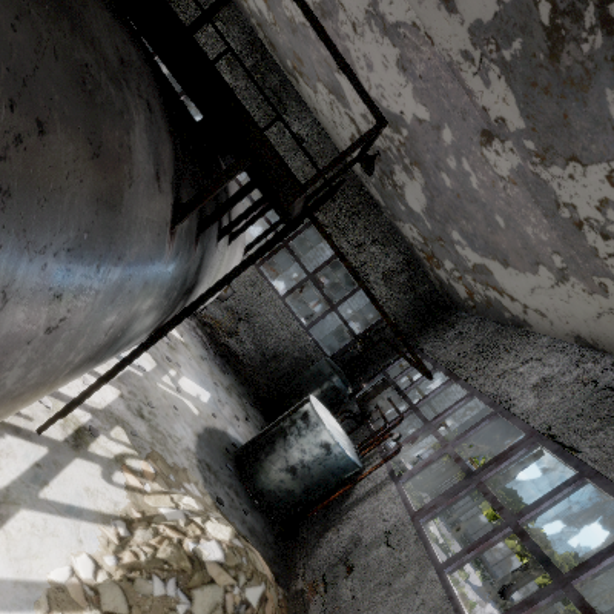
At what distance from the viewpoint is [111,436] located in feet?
22.7

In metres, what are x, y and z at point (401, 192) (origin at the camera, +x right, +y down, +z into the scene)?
(2.38, -2.80, 13.13)

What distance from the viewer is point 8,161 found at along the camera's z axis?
61.0 inches

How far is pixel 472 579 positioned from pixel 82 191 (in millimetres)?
42263

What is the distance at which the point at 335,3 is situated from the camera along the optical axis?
30.5ft

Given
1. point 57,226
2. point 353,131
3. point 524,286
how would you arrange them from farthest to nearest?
point 353,131 → point 524,286 → point 57,226

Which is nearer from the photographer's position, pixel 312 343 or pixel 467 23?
pixel 467 23

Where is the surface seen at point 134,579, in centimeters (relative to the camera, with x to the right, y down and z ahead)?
(-186, 293, 486)

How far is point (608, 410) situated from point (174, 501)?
643 centimetres

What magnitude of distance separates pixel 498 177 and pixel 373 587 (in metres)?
6.53

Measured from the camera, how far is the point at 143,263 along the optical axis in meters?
3.24

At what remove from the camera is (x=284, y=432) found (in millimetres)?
10158

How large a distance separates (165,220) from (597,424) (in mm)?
6656

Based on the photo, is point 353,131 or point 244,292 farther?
point 244,292

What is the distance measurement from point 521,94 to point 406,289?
10.6 metres

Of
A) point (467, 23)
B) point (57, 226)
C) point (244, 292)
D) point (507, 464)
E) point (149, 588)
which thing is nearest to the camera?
point (57, 226)

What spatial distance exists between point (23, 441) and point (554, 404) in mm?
7824

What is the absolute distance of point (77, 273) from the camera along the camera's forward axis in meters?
2.25

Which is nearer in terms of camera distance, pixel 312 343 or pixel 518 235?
pixel 518 235

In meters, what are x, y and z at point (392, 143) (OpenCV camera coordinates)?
(1.83, -3.45, 11.34)

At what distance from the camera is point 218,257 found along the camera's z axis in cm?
661

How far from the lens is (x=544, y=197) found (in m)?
7.17

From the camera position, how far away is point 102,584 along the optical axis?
4670mm
